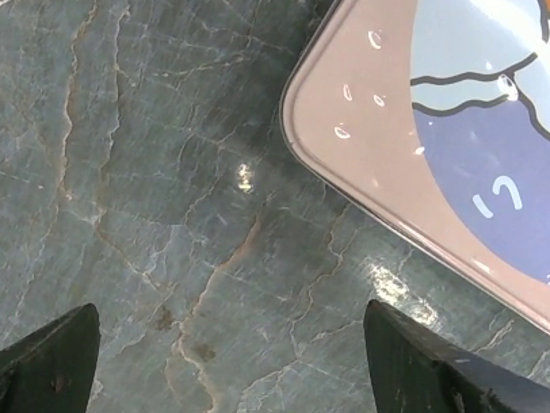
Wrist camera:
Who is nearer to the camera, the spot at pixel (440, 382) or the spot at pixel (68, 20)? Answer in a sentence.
The spot at pixel (440, 382) is closest.
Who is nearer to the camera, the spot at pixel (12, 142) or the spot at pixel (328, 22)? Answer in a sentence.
The spot at pixel (328, 22) is closest.
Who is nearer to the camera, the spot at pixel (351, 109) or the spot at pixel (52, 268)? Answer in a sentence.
The spot at pixel (351, 109) is closest.
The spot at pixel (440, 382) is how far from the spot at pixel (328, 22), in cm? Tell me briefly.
Somewhere around 11.1 cm.
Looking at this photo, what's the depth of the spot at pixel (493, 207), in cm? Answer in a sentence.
I'd say 17.3 cm.
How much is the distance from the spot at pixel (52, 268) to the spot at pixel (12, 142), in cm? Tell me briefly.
6.3 cm
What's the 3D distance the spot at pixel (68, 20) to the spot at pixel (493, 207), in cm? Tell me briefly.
About 18.3 cm, straight-line.
